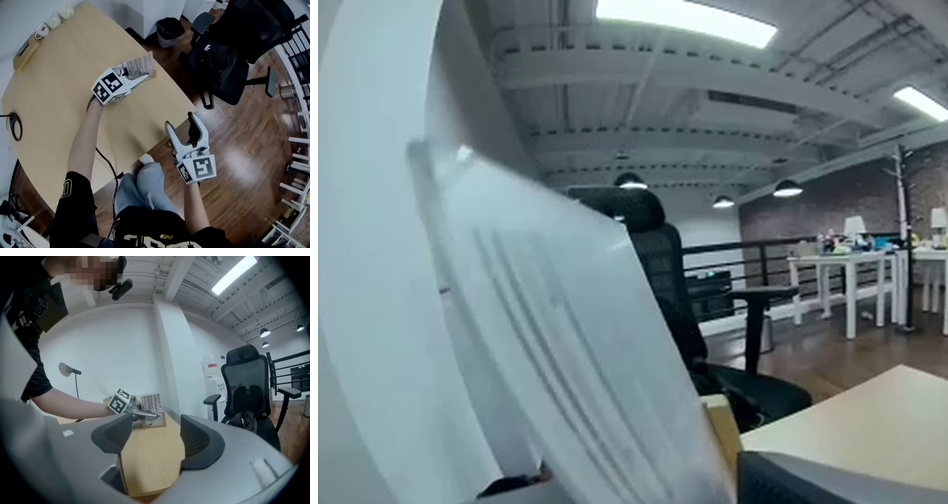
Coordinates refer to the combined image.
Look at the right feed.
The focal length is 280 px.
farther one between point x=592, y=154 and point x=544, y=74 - Point x=592, y=154.
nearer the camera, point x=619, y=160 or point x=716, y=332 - Point x=716, y=332.
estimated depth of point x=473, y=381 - 1.05 m.
